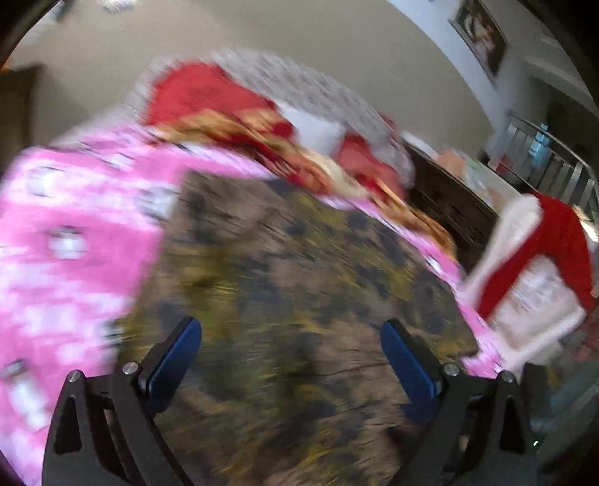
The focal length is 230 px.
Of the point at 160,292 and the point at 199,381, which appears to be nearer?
the point at 199,381

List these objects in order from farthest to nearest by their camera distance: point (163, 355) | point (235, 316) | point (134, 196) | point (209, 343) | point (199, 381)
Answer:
point (134, 196) → point (235, 316) → point (209, 343) → point (199, 381) → point (163, 355)

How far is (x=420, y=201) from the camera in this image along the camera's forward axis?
1.165 m

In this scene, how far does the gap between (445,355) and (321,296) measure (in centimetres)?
20.2

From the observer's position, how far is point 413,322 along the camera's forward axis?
0.250 meters

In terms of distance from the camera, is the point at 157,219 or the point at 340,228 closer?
the point at 157,219

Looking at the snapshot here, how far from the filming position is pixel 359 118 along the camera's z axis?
2.741 ft

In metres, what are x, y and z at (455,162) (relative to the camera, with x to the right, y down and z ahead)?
(1.151, -0.649, 1.179)

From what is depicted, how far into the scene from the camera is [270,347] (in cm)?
16.5

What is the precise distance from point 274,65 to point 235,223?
2.653ft

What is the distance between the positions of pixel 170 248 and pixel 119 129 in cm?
45.5

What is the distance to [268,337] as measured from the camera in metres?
0.171

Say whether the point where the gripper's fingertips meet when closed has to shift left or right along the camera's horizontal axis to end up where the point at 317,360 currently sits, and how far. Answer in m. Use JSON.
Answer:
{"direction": "right", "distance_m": 0.023}

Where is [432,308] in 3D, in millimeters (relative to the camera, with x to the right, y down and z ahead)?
(206, 76, 277)

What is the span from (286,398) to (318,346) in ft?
0.184

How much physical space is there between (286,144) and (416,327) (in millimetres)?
346

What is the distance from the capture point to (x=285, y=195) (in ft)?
0.888

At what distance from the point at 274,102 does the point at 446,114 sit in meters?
1.394

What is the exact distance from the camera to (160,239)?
173mm

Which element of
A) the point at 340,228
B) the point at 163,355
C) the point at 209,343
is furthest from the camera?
the point at 340,228

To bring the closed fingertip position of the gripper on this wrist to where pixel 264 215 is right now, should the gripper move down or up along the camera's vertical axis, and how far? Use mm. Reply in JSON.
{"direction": "up", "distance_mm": 76}

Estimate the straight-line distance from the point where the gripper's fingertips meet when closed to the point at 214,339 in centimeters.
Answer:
6.0

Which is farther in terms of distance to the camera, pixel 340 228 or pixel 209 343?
pixel 340 228

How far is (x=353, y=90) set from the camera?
954 mm

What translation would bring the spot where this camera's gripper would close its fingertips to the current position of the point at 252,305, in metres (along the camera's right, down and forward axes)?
(-0.030, 0.006, 0.052)

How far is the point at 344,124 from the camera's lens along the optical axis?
0.823 meters

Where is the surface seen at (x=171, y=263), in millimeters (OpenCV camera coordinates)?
(-91, 6, 161)
